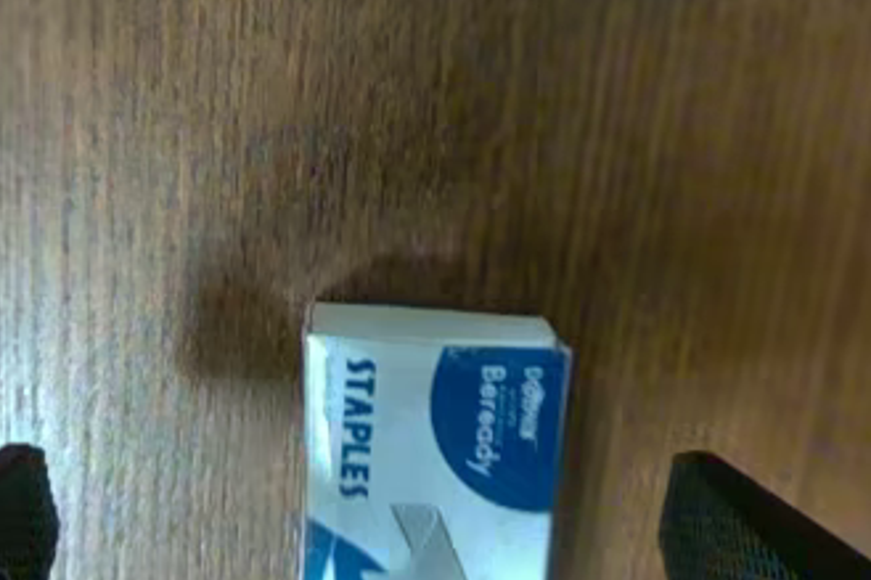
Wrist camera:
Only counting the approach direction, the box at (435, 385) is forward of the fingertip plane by 0.9 centimeters.
